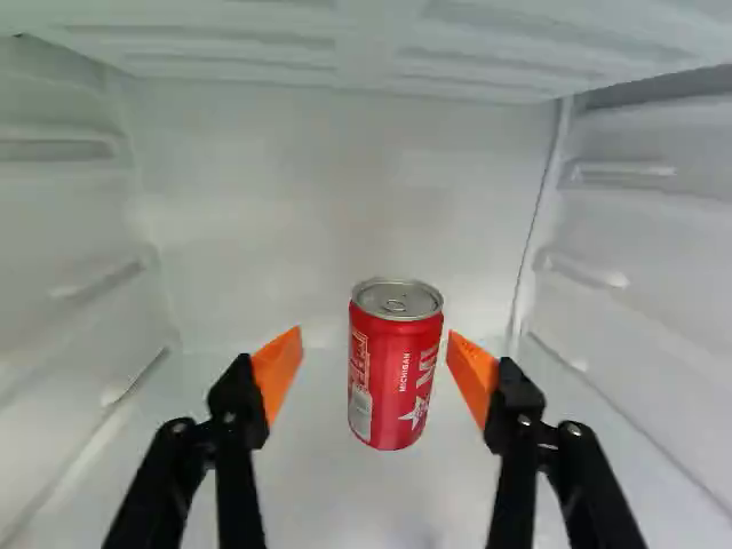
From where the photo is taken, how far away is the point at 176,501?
0.10m

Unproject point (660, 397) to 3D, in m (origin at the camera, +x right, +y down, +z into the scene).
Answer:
(0.204, 0.080, 0.189)

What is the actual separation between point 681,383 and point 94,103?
469 mm

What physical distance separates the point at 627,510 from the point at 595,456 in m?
0.02

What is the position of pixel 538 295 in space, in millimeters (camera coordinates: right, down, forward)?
(188, 11, 314)

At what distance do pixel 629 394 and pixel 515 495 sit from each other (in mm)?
201

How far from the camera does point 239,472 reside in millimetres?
93

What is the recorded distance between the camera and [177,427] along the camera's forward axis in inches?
4.33

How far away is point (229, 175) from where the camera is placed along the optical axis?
0.844 feet

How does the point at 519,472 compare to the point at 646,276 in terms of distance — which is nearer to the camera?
the point at 519,472

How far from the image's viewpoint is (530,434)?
0.11 metres

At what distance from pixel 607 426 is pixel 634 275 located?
12.7 cm

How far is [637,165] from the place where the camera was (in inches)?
8.26

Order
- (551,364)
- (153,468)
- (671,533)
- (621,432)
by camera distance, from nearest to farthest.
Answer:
(153,468)
(671,533)
(621,432)
(551,364)

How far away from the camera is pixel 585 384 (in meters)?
0.25

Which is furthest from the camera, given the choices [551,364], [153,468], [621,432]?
[551,364]

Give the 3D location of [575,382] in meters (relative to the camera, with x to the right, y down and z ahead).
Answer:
(0.191, 0.093, 0.258)

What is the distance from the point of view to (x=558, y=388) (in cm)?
27.6

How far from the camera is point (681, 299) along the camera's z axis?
17.9cm

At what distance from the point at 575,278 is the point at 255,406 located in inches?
11.62

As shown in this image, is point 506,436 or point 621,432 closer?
point 506,436

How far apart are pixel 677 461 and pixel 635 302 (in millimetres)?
112

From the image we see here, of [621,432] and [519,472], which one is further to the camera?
[621,432]
